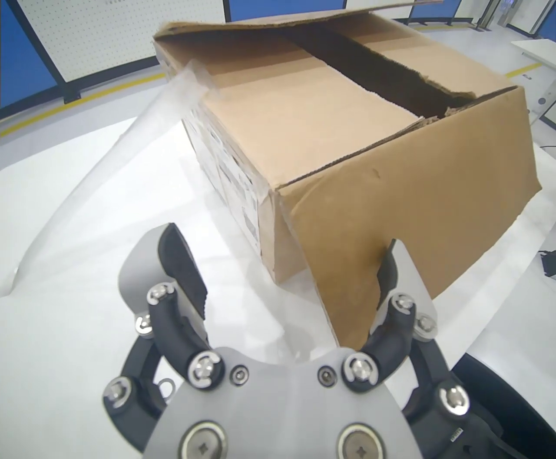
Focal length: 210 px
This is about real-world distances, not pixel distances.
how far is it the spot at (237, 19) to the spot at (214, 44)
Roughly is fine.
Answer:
about 2.56 m
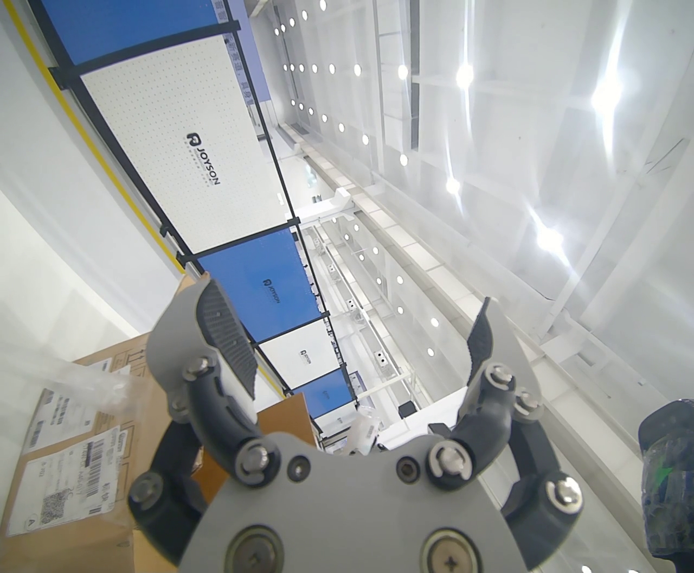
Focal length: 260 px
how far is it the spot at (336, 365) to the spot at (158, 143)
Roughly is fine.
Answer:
about 3.75 m
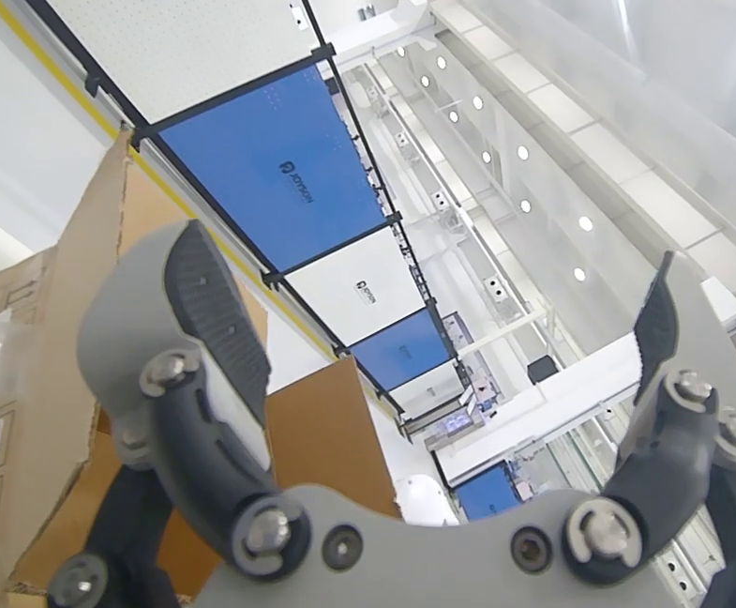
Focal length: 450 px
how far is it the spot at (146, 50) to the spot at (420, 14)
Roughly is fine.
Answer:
about 6.04 m
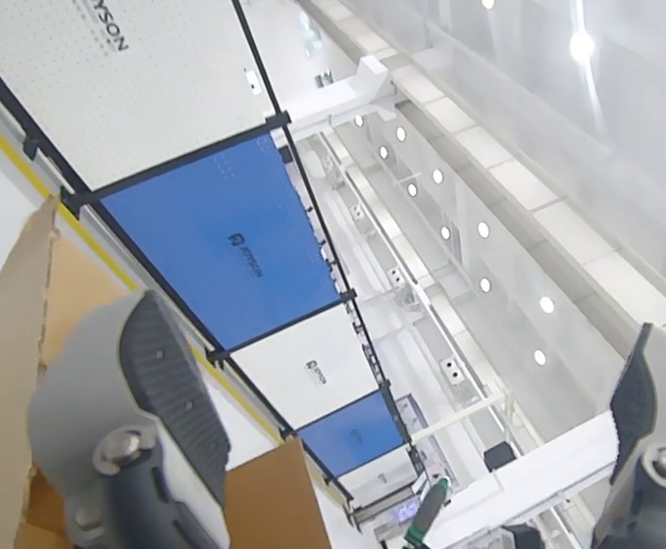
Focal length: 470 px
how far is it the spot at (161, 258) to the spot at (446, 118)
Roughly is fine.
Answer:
about 5.54 m
